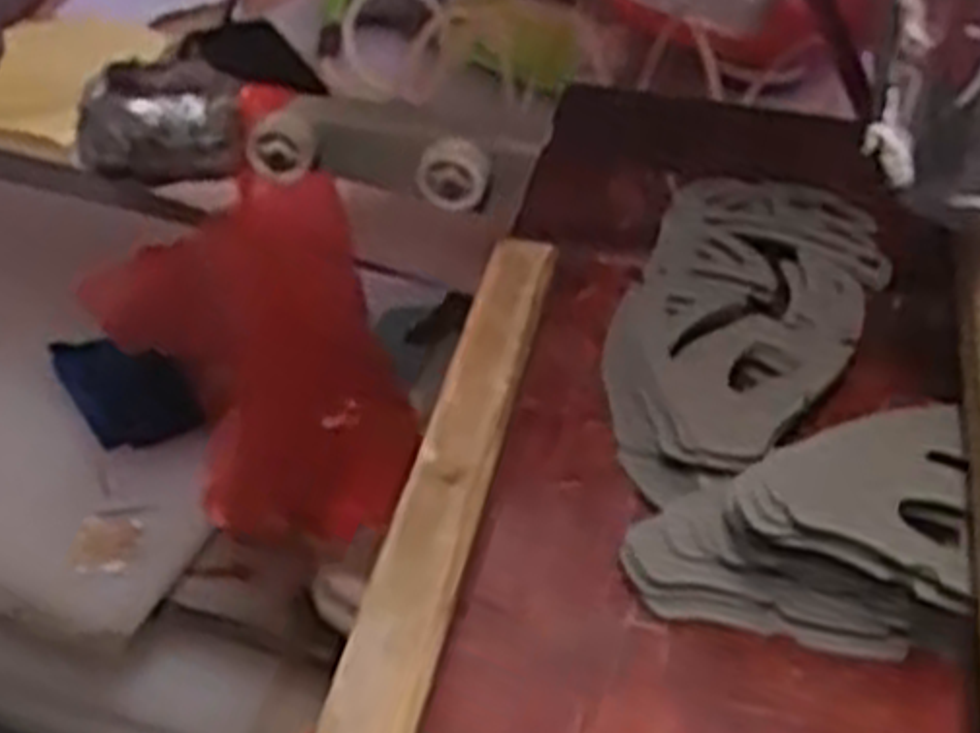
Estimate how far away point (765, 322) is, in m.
0.735
